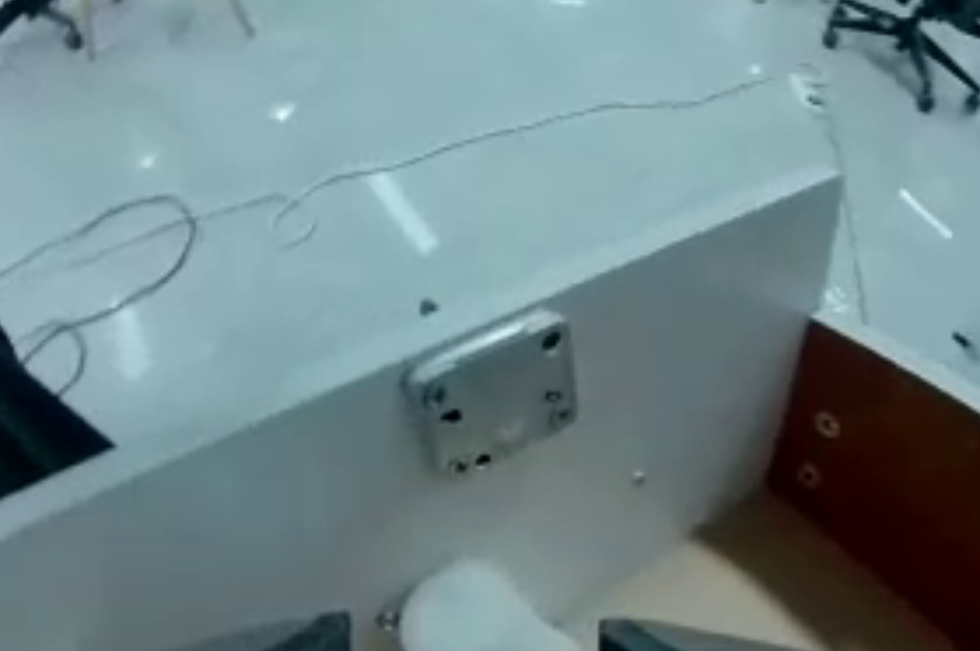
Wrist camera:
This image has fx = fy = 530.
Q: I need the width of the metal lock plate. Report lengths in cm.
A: Looks like 4.4 cm.
